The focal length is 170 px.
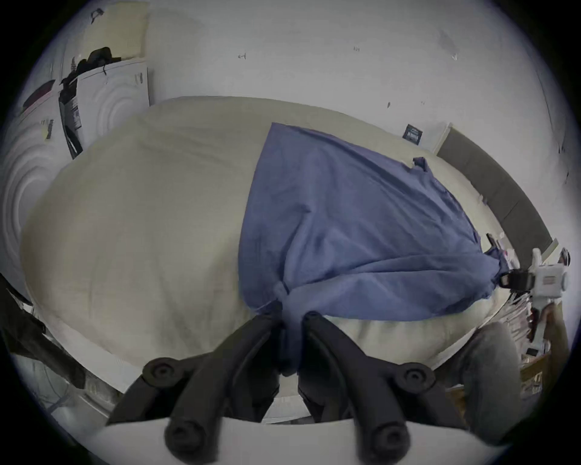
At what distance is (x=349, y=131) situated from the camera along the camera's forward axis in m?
0.550

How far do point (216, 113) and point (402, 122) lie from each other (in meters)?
1.246

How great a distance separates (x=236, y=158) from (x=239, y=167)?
31mm

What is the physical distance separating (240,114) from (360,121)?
0.775 meters

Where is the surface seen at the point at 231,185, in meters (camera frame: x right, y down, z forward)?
(-0.082, -0.066, 0.222)

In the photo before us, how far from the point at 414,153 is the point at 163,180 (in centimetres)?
101.7

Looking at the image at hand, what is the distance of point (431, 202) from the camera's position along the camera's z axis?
0.321m

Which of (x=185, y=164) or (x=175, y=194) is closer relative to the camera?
(x=175, y=194)

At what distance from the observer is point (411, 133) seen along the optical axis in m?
0.976

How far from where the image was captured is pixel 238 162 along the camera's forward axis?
0.845 ft

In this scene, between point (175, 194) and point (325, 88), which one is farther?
point (325, 88)

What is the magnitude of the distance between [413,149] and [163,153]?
3.748 feet

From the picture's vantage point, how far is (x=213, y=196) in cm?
20.5

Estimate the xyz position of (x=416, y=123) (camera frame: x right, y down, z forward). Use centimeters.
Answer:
(96.3, -84.4, 90.5)

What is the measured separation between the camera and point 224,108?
501 mm

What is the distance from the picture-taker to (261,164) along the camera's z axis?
265 millimetres

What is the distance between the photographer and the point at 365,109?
88.5 cm

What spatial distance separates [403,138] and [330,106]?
63.8 centimetres

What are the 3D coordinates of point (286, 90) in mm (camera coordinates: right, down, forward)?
(-27, -868, 808)

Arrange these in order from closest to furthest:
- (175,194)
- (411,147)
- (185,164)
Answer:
(175,194) → (185,164) → (411,147)

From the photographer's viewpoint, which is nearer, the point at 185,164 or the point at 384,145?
the point at 185,164

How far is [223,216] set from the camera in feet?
0.643

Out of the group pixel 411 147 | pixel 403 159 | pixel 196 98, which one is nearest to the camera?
pixel 403 159
